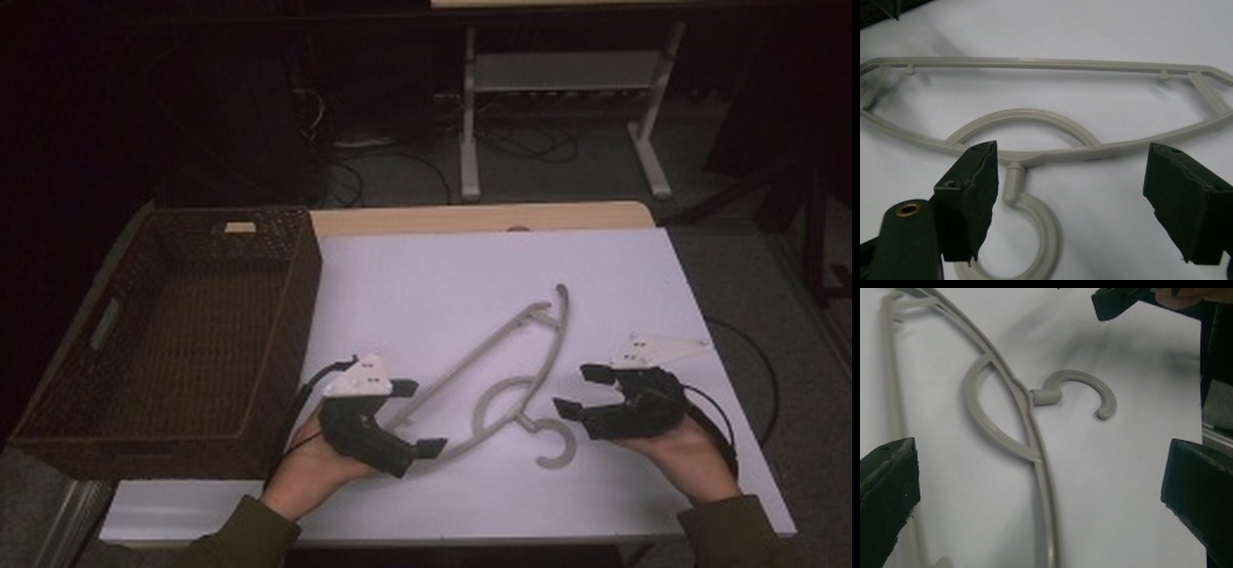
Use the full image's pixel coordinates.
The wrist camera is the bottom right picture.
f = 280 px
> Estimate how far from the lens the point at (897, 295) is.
30.8 centimeters
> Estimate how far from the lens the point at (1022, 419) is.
22.7 centimeters
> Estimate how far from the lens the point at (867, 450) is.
17.4 centimeters
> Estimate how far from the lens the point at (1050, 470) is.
19.8 centimeters
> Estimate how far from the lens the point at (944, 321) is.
29.6 centimeters
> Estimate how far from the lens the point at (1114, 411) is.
26.1 centimeters
